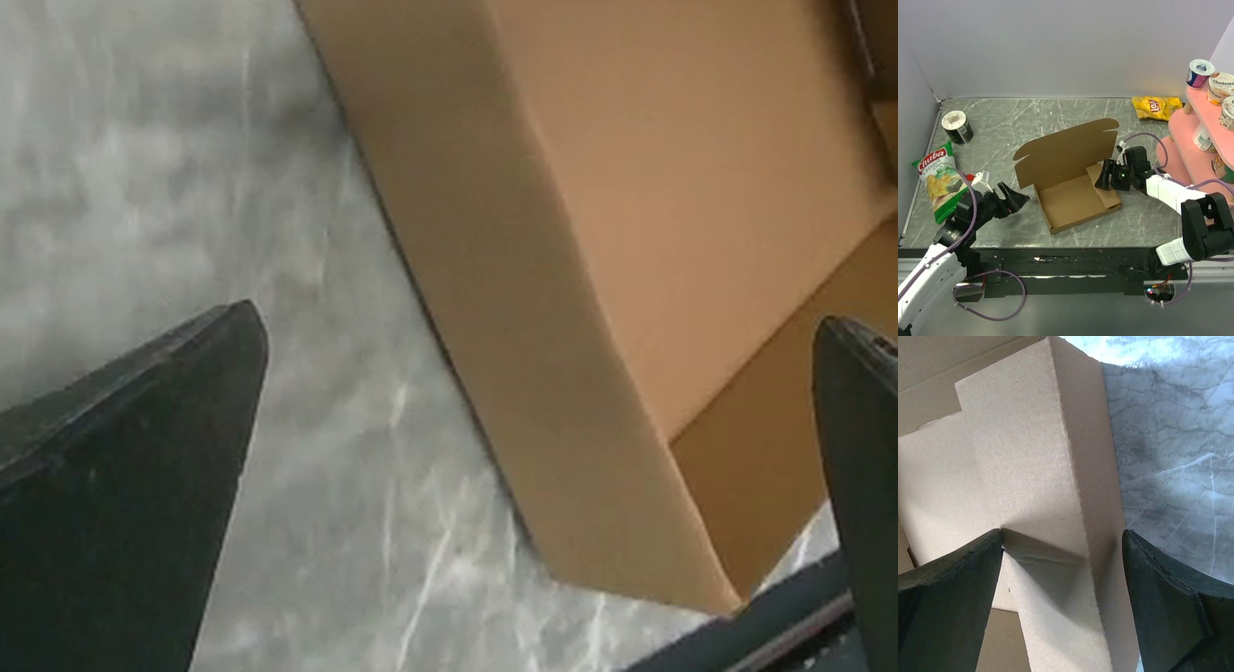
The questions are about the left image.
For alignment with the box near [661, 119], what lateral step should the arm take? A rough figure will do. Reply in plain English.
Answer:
The side offset from the fingertips to the box near [661, 119] works out to 32 mm right.
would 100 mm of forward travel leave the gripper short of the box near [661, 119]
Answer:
yes
